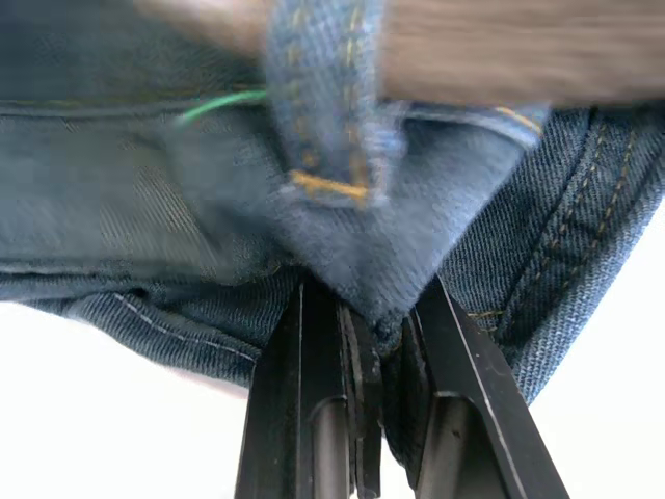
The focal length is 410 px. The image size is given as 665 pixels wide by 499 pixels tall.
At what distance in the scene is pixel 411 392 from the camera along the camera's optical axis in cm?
6.3

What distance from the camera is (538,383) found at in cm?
7.7

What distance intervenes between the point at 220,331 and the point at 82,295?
3.9 centimetres

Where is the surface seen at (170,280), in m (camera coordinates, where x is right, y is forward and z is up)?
(-0.039, 0.100, -0.009)

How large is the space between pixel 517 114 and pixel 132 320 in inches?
3.83

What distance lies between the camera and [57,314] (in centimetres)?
10.8

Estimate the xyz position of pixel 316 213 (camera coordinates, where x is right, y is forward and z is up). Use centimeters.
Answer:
(-0.2, 6.6, 0.5)

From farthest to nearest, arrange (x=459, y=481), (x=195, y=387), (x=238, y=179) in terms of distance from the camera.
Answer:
1. (x=195, y=387)
2. (x=238, y=179)
3. (x=459, y=481)

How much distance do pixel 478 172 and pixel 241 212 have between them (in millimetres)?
45

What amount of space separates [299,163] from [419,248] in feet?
0.077

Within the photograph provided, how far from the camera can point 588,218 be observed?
8.4 cm

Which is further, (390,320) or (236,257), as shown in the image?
(236,257)

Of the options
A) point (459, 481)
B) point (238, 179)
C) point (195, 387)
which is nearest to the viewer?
point (459, 481)

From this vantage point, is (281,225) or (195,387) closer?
(281,225)

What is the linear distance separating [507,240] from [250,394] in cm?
6.4

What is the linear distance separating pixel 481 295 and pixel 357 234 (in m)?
0.041

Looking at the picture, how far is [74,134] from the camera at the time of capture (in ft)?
0.360

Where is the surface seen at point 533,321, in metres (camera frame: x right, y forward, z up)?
(0.042, 0.082, -0.016)

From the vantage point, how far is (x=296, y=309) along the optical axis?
6.4 cm

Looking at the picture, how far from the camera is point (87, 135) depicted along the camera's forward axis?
10.9 centimetres

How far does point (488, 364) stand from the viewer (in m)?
0.062

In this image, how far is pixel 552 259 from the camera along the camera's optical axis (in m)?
0.085

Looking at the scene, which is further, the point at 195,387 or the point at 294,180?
the point at 195,387
